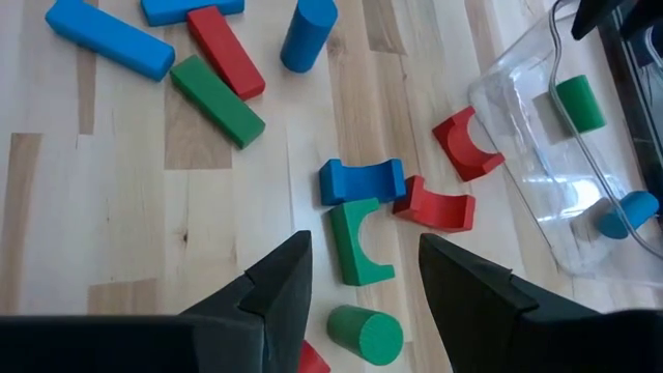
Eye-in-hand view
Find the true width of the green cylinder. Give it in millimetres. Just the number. 29
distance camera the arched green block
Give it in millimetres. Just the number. 242
